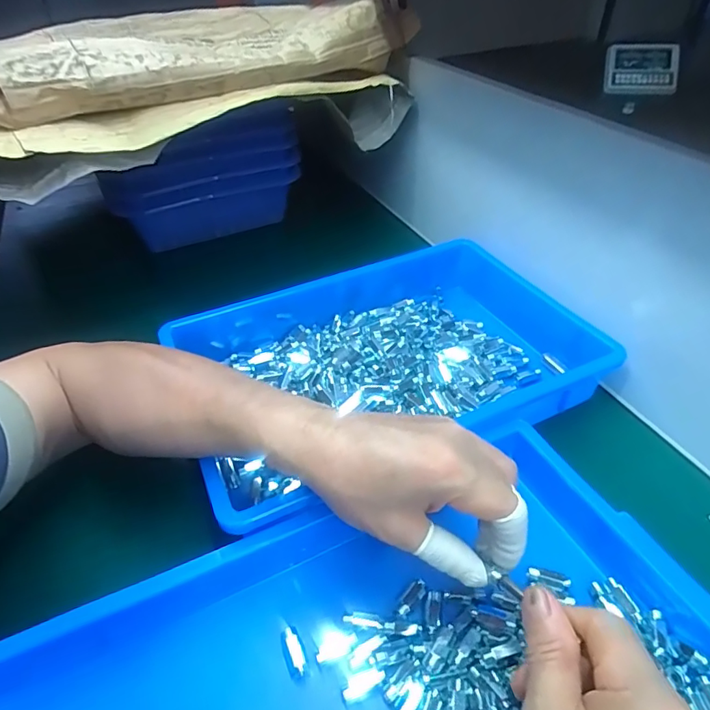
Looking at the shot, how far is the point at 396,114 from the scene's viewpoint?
637mm

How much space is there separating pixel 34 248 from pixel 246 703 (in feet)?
2.578

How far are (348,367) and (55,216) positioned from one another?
66.7cm

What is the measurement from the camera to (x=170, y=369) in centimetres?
34.5

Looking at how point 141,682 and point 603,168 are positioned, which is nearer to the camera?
point 141,682

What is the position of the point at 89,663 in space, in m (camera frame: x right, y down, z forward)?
(-0.168, 0.196, 0.315)

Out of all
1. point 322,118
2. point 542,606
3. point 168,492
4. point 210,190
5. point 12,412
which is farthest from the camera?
point 322,118

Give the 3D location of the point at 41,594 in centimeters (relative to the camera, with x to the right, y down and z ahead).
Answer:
(-22.7, 17.4, 36.0)

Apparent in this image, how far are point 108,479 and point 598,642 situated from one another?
1.156 ft

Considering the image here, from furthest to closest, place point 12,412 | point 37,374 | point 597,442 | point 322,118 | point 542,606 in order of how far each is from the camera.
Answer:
point 322,118 → point 597,442 → point 37,374 → point 12,412 → point 542,606

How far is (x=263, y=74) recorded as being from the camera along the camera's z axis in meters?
0.502

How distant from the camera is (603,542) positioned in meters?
0.337

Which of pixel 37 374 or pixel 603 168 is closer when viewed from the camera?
pixel 37 374

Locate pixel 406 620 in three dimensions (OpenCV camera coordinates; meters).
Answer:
(0.034, 0.173, 0.322)

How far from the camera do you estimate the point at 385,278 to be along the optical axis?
55.8 cm

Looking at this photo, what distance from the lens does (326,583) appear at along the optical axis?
348 millimetres

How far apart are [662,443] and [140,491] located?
0.445 m

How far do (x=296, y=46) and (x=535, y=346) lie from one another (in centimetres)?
40.8

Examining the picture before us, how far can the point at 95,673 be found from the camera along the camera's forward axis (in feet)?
1.027

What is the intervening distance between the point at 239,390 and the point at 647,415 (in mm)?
365

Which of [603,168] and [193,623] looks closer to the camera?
[193,623]

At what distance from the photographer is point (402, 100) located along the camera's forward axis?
0.625 metres

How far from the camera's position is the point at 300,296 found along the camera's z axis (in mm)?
526
